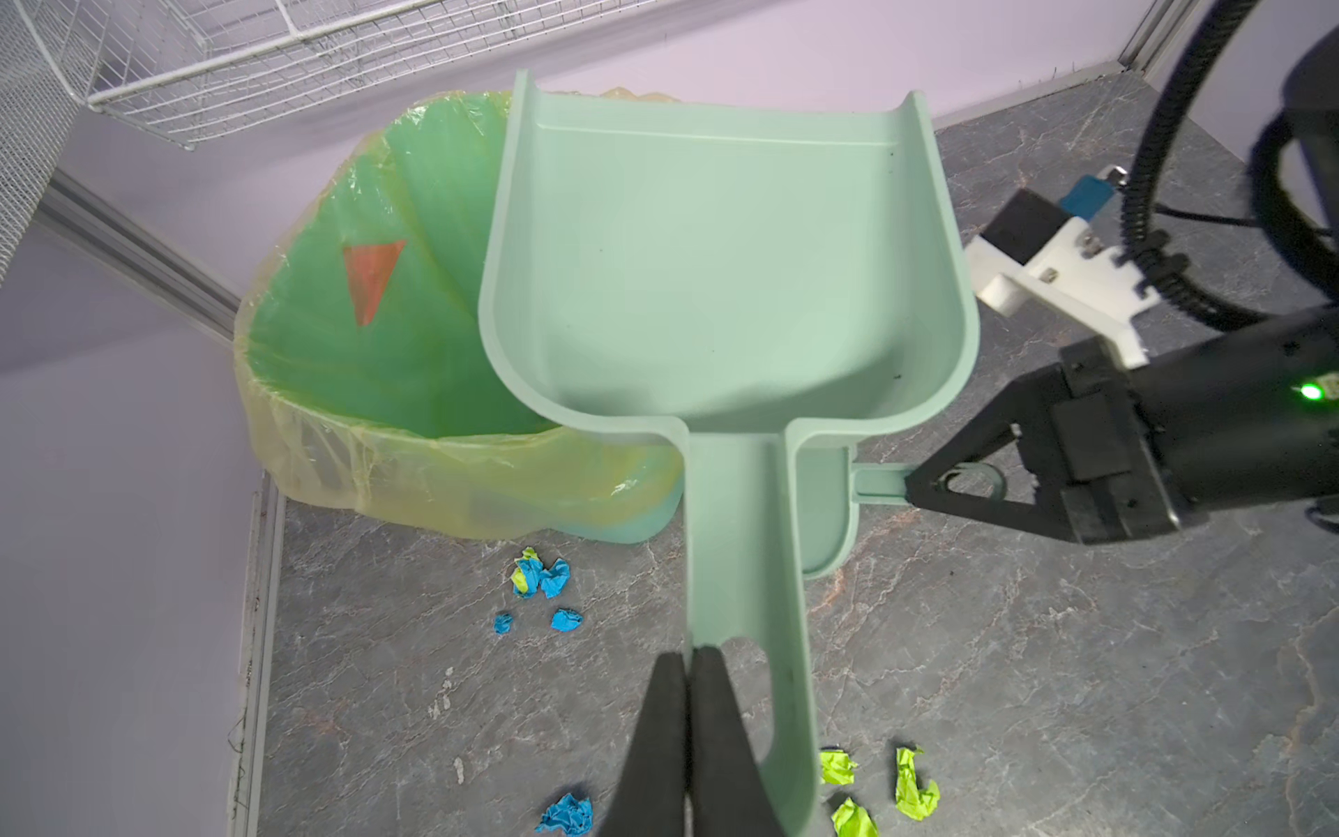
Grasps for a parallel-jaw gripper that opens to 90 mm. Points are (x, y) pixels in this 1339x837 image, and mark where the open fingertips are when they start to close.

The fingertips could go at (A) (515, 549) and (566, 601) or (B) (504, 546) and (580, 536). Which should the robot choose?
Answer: A

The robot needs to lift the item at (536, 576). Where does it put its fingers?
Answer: [[512, 550], [568, 603]]

